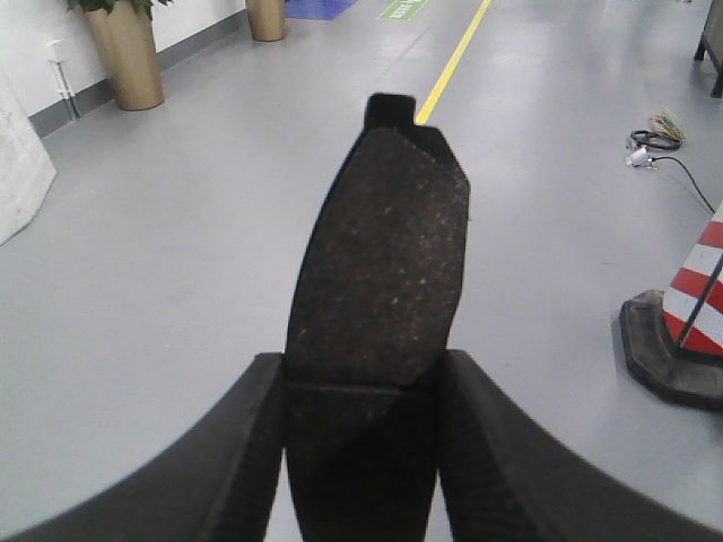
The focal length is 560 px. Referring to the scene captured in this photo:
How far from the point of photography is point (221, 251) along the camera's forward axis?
1892 millimetres

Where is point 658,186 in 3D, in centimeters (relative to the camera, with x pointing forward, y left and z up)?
(217.5, -115.4, 25.7)

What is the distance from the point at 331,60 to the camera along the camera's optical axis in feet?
11.676

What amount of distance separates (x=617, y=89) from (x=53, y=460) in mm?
3030

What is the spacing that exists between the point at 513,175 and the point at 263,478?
7.534 feet

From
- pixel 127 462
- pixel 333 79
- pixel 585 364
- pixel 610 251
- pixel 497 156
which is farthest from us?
pixel 333 79

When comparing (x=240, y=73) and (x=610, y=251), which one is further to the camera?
(x=240, y=73)

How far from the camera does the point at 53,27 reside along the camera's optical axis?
263.8 centimetres

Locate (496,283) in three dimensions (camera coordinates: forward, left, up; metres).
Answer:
(1.724, -0.422, -0.096)

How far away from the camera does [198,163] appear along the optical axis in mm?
2442

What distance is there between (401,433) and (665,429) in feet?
4.617

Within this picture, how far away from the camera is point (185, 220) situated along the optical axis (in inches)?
81.07

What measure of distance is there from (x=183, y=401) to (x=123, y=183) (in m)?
1.258

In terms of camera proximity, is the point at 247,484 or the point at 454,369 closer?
the point at 247,484

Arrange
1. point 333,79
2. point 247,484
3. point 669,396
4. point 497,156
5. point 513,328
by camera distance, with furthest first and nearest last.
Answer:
point 333,79 > point 497,156 > point 513,328 > point 669,396 > point 247,484

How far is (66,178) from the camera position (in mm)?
2355

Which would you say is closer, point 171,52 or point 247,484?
point 247,484

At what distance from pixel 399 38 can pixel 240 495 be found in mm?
4134

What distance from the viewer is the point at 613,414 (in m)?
1.328

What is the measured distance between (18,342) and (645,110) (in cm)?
283.0

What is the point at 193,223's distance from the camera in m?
2.043

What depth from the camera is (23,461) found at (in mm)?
1256

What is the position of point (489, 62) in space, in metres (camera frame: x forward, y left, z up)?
(3.431, -0.795, 1.168)
